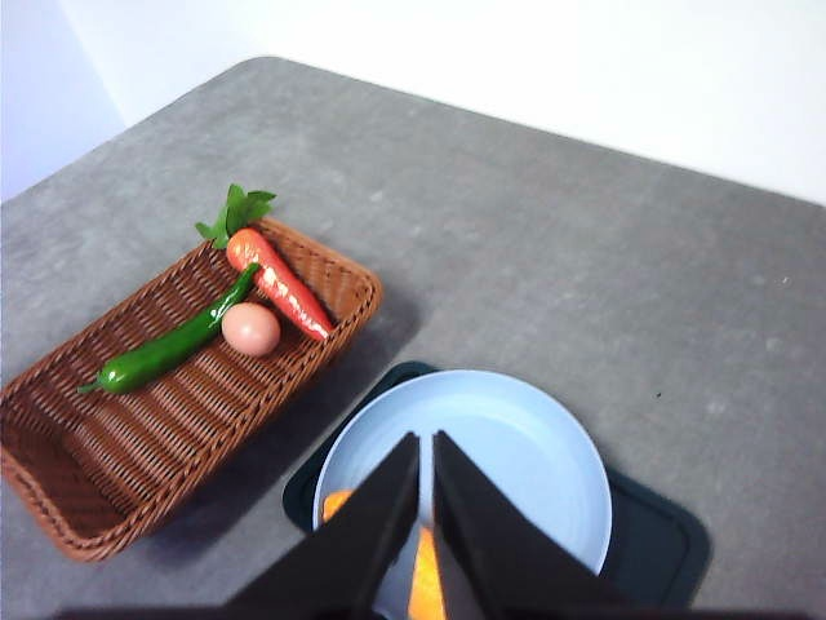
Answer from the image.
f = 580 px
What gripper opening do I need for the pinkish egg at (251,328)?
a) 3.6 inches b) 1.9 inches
b) 1.9 inches
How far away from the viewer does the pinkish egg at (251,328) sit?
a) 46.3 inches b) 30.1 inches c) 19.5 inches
c) 19.5 inches
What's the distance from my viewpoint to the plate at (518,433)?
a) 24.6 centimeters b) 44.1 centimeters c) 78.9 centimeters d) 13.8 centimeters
b) 44.1 centimeters
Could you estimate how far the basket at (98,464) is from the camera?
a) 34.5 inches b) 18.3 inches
b) 18.3 inches
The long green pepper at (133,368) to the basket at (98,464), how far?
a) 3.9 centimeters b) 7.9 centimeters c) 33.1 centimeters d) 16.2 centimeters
b) 7.9 centimeters
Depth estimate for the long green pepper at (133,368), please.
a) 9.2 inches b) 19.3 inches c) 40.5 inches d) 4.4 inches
b) 19.3 inches
